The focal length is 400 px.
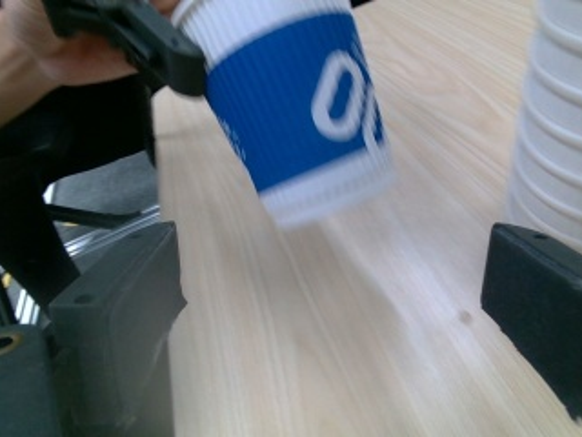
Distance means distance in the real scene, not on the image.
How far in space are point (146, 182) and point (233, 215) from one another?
1387 mm

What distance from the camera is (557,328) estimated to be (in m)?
0.073

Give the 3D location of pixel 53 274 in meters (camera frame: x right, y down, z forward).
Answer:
(-0.274, 0.064, 0.458)

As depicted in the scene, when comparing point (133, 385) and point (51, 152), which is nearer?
point (133, 385)

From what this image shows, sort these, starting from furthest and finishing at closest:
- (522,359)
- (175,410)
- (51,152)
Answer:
(51,152) > (175,410) > (522,359)

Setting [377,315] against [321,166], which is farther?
[377,315]

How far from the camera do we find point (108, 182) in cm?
163.0

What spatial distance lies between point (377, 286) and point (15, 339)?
178 millimetres

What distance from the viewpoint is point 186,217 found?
11.83 inches

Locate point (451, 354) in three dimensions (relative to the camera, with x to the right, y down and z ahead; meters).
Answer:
(0.074, 0.062, 0.180)

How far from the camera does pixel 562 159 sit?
133 millimetres

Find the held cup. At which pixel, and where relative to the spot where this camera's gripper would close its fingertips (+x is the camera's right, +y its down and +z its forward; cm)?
(297, 101), offset (-0.8, -4.9, 3.1)

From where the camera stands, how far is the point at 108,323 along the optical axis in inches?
2.51

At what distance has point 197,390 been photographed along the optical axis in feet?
0.665

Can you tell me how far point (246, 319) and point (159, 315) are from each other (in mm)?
144

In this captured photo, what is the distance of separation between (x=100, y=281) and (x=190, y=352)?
163mm

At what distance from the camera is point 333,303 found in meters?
0.215

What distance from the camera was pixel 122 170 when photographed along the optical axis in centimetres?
167.2
